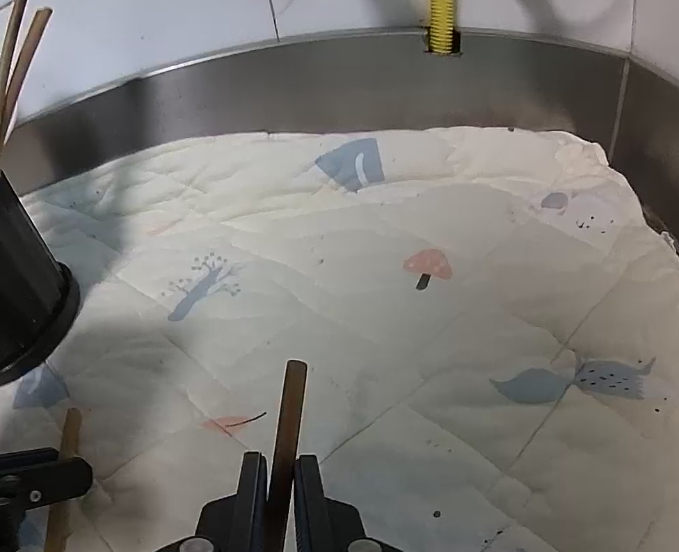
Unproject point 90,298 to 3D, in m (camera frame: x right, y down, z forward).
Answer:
(-0.169, 0.010, 0.257)

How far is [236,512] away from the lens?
81 millimetres

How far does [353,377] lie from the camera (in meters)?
0.197

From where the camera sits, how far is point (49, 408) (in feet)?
0.632

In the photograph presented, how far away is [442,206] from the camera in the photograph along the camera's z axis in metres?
0.281

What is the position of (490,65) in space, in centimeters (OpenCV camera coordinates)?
(12.2, -16.9, 29.4)

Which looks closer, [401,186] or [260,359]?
[260,359]

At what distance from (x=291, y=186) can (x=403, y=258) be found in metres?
0.101

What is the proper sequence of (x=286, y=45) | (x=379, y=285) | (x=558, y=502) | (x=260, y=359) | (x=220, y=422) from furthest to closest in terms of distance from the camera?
(x=286, y=45) → (x=379, y=285) → (x=260, y=359) → (x=220, y=422) → (x=558, y=502)

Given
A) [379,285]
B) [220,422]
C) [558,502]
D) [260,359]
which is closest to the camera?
[558,502]

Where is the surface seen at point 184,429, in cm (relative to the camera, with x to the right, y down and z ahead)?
(-7.2, 7.1, 18.1)

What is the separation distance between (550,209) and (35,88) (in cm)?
40.7

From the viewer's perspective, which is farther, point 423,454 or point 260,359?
point 260,359

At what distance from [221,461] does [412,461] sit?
0.083 meters

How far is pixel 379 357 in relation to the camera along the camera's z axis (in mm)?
204

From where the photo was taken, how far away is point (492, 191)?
0.943 feet

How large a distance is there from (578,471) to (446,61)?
0.282 metres

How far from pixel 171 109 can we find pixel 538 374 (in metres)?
0.296

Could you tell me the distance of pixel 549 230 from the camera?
0.831 ft

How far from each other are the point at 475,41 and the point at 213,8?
0.633 feet

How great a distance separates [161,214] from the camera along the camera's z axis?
0.309 meters

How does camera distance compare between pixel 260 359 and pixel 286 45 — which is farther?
pixel 286 45

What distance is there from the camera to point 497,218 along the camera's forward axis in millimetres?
267
